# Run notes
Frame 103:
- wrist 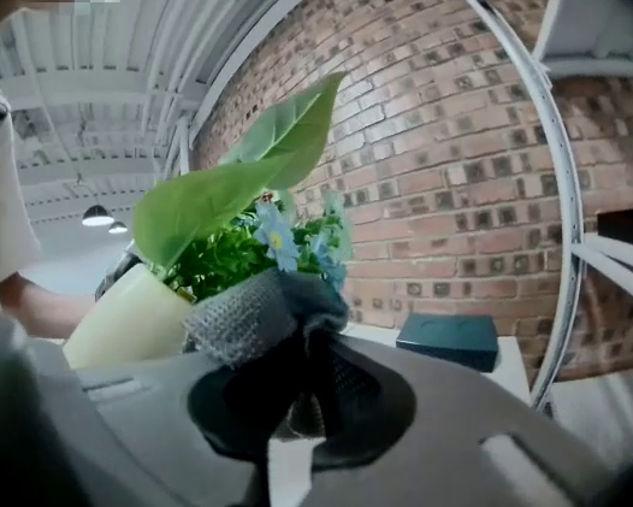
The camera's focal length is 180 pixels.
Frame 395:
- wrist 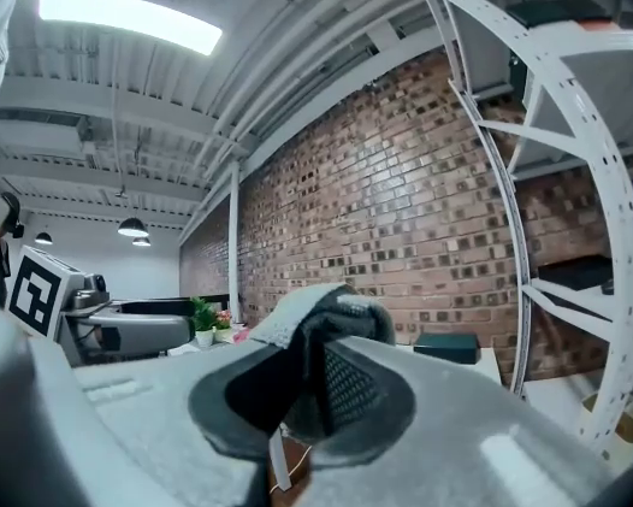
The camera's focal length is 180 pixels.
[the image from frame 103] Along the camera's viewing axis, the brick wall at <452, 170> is 38 cm out.
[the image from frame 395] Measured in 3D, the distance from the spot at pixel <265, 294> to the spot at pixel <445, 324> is 139 cm.
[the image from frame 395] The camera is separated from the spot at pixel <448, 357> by 55 cm.
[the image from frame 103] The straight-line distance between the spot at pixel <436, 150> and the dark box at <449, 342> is 48 cm.
